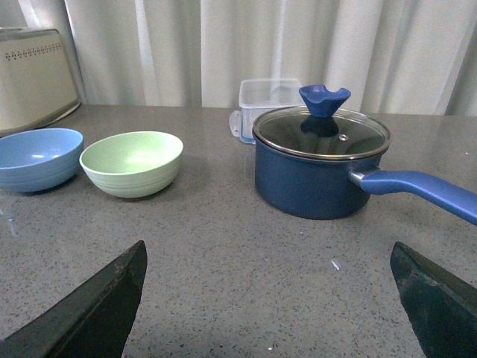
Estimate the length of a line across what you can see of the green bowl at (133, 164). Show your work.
True span ≈ 12.6 cm
Edges: (80, 164), (179, 164)
Span in pixels = 179 - 80 = 99 px
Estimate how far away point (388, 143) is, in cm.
33.5
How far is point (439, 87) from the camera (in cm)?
68.3
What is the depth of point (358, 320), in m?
0.247
